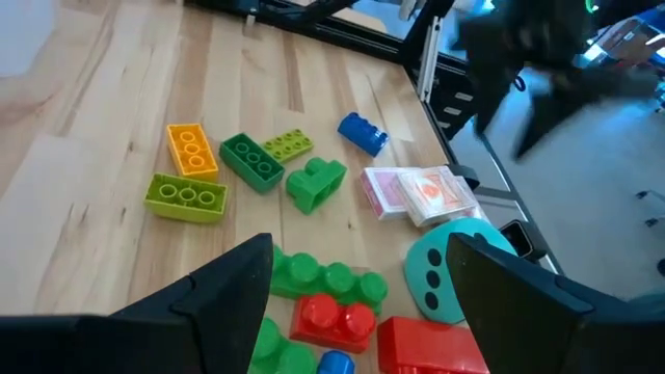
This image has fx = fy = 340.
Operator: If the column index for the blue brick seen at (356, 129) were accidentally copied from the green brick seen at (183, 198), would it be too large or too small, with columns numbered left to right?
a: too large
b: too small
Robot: b
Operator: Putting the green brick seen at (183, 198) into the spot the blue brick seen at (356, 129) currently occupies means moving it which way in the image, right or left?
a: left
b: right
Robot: b
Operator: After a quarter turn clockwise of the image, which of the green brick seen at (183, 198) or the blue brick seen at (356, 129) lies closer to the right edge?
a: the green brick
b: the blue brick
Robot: b
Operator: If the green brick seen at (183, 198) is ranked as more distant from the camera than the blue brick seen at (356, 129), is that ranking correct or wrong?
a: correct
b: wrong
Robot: b
